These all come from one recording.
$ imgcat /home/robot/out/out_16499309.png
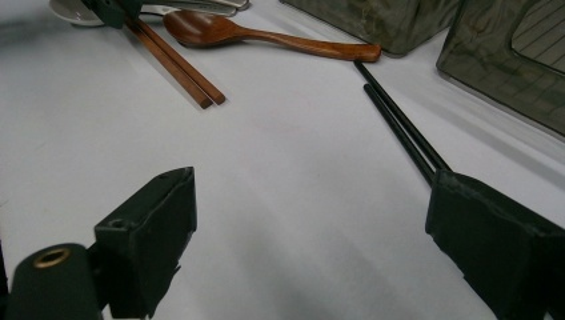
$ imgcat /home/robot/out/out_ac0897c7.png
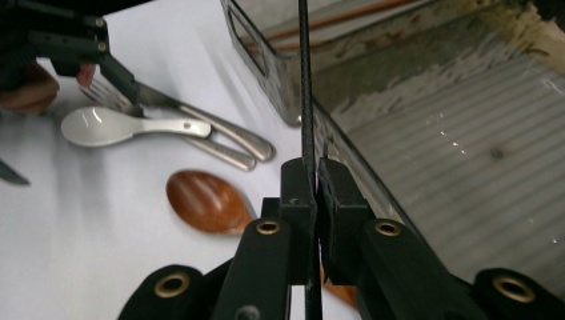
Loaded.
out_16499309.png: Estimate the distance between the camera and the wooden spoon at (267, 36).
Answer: ~22.9 cm.
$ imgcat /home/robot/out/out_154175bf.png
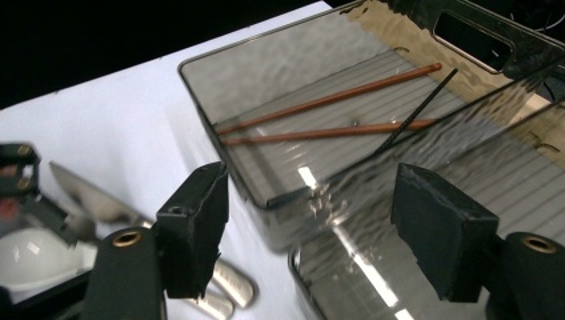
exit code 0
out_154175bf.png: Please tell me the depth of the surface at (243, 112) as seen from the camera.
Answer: ~30.3 cm.
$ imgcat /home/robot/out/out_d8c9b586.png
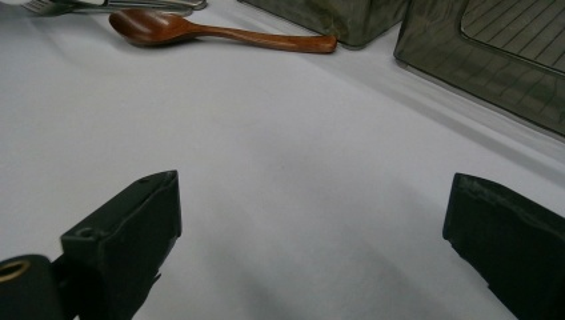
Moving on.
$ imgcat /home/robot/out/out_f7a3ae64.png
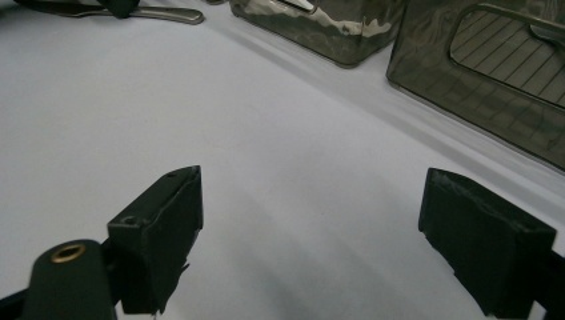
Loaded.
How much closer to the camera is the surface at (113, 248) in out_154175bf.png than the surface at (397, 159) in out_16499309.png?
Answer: 9.6 cm.
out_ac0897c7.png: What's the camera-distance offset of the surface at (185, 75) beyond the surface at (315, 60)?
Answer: ~11.4 cm.
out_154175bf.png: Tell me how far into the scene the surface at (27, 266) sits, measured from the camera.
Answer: ~20.6 cm.
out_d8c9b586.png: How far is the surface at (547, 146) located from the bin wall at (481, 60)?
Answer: ~5.5 cm.
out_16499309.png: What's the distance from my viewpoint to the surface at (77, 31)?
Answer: ~29.1 cm.
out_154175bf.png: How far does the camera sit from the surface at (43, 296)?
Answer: ~19.6 cm.
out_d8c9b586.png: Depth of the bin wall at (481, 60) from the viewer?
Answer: ~15.4 cm.
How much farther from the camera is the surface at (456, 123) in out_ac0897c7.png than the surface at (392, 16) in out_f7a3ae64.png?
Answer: 3.2 cm.
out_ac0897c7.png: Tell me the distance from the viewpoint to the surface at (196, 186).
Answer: ~21.4 cm.
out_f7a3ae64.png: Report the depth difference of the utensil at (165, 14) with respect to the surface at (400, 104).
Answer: ~9.5 cm.
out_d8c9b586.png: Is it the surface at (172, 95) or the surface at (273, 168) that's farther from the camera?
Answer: The surface at (172, 95).
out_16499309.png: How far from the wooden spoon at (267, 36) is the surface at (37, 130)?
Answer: ~18.1 cm.
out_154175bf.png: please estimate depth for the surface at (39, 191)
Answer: ~18.2 cm.
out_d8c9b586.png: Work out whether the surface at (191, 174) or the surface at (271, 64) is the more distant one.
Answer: The surface at (271, 64).
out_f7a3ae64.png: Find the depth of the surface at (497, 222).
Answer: ~6.5 cm.
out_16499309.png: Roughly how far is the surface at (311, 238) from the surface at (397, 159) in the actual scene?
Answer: ~6.6 cm.
